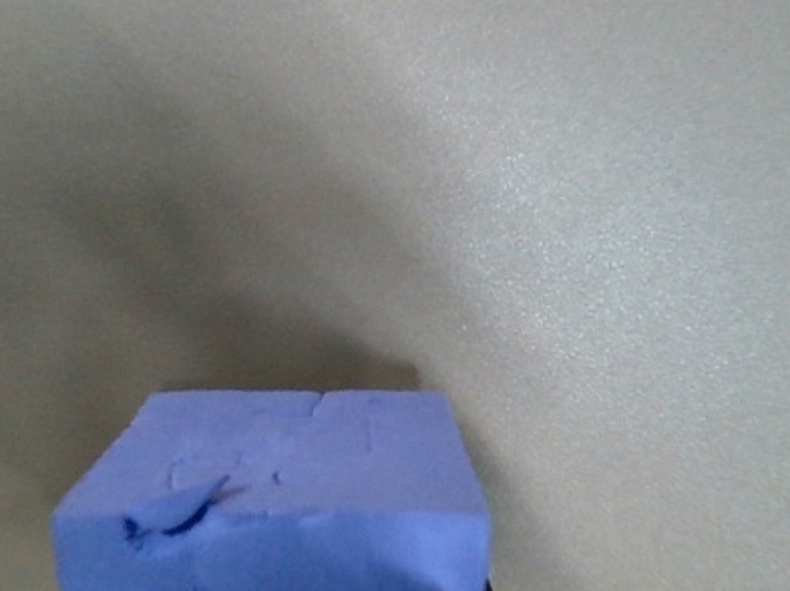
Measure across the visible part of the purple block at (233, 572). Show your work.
Actual size ≈ 6.0 cm
Endpoints: (59, 572), (487, 572)
Size in pixels = 487 − 59 = 428 px
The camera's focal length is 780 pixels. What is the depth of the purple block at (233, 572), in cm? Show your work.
Distance = focal length × actual size ÷ size in pixels = 780 × 6.0 ÷ 428 = 10.9 cm
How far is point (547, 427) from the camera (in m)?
0.18
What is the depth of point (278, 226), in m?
0.18
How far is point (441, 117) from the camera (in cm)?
17.1
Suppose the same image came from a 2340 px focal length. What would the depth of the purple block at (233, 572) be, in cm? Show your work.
Distance = focal length × actual size ÷ size in pixels = 2340 × 6.0 ÷ 428 = 32.8 cm
